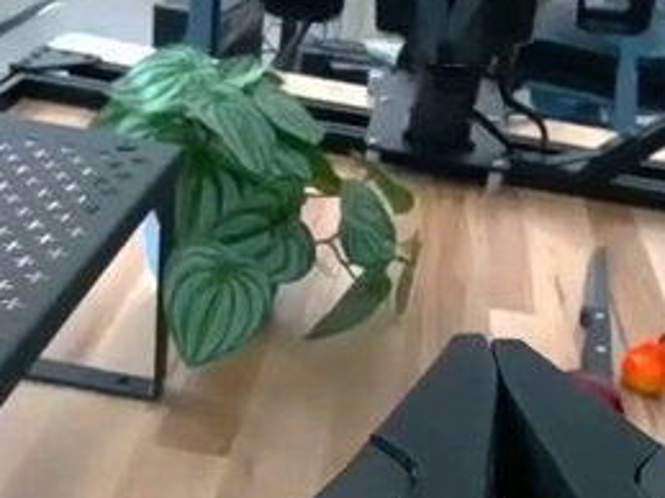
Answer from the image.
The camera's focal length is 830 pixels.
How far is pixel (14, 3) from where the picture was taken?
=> about 393.7 cm
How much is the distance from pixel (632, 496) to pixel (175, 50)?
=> about 46.0 cm
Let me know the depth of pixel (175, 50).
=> about 48.9 cm
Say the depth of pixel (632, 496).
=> about 6.4 cm
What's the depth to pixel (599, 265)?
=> about 62.2 cm
